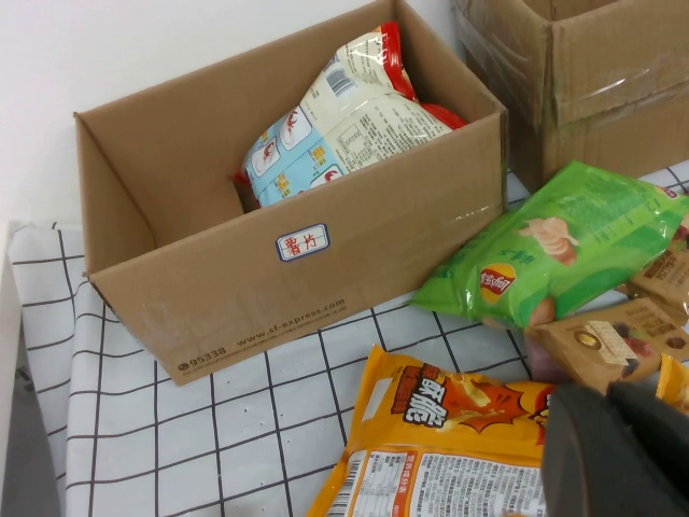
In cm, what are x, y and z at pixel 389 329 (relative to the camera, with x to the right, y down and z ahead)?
(4.1, 5.2, 54.5)

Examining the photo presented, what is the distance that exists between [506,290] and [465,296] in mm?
40

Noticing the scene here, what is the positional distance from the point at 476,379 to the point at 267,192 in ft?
0.847

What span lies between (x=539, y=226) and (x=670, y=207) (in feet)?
0.346

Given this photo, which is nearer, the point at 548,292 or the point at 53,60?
the point at 548,292

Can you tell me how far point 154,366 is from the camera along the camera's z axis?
1.872ft

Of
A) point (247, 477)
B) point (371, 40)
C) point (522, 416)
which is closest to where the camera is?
point (522, 416)

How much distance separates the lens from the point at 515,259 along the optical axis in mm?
460

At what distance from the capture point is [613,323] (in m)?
0.450

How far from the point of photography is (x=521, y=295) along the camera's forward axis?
440mm

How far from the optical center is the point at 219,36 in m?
0.590

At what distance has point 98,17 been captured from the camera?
551 mm

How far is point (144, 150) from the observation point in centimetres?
61.5

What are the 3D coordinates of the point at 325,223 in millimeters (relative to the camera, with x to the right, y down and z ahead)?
(-10, -32, 470)

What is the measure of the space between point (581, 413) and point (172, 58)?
1.867 feet

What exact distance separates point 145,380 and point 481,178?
1.075 feet

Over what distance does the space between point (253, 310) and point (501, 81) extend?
285mm

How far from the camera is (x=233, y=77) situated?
0.592 m

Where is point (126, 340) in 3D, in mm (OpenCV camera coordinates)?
(-195, 67, 597)

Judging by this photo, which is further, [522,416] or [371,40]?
[371,40]

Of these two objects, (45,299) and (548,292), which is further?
(45,299)

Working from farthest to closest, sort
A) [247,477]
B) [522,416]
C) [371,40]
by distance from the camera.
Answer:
[371,40] > [247,477] > [522,416]

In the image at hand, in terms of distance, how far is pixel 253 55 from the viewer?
58.5cm
